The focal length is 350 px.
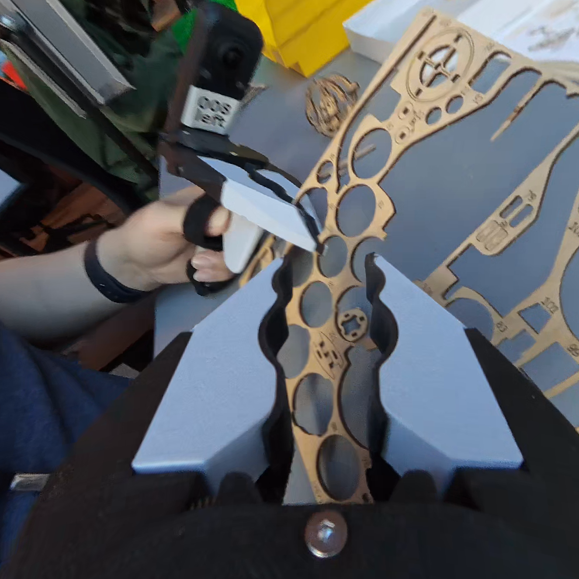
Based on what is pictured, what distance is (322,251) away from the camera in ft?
0.62

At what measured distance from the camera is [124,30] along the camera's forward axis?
960 millimetres

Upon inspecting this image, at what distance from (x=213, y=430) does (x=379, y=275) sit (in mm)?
71

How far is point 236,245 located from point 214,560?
0.19m

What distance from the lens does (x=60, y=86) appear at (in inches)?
27.52

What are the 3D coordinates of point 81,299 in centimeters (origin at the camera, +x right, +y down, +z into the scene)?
(-18.3, 0.9, 34.8)

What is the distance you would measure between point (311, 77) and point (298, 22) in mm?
62

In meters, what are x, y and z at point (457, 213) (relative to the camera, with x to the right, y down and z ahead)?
(0.111, -0.049, 0.213)

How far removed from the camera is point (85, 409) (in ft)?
0.91

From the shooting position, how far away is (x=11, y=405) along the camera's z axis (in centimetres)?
25.1

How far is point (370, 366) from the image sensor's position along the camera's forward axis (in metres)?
0.19

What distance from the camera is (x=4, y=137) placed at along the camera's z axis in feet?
3.20

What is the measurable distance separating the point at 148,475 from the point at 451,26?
0.601 feet

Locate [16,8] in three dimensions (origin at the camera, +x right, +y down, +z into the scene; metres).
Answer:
(-0.431, -0.457, 0.633)

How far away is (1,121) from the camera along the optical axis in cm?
101.1

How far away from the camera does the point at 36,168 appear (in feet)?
8.54

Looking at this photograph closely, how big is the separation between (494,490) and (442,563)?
17 mm

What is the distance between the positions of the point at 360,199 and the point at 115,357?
39.6 cm
